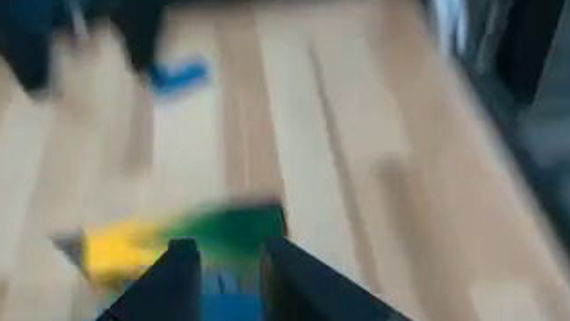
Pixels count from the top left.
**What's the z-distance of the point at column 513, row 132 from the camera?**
42.1cm

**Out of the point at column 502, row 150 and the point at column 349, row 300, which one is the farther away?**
the point at column 502, row 150

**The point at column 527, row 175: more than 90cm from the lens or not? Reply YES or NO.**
NO

